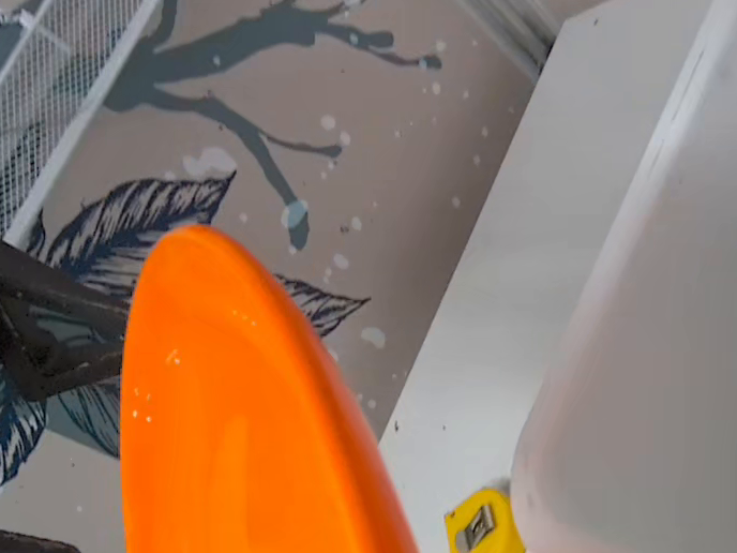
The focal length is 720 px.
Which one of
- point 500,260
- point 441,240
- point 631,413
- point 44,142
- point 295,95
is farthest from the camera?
point 441,240

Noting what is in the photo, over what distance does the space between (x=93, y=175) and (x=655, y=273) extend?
0.480 metres

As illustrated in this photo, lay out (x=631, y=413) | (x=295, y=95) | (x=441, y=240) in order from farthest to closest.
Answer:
(x=441, y=240) → (x=295, y=95) → (x=631, y=413)

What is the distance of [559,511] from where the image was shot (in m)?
0.239

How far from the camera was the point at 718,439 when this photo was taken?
0.293 meters

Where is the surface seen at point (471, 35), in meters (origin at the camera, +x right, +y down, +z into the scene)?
(0.114, -0.228, 0.791)

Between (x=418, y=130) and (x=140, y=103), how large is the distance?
0.855ft

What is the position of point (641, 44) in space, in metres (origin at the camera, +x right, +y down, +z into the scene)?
(0.232, -0.179, 0.617)

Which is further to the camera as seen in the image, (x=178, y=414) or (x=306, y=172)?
(x=306, y=172)

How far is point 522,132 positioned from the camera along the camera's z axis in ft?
2.342

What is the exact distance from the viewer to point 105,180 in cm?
62.8

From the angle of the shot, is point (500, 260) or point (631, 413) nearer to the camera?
point (631, 413)

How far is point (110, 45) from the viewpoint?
59.1 cm

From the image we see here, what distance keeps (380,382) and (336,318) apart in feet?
0.250

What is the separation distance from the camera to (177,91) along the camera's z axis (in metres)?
0.657

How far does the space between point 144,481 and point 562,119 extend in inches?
22.31

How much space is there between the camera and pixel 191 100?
661 millimetres

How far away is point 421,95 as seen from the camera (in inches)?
29.95

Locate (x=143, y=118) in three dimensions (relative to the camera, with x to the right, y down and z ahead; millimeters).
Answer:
(-177, -114, 644)

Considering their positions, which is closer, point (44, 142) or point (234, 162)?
point (44, 142)

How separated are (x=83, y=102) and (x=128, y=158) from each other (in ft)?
0.248

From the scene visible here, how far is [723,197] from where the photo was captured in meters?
0.297

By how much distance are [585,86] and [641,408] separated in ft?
1.451
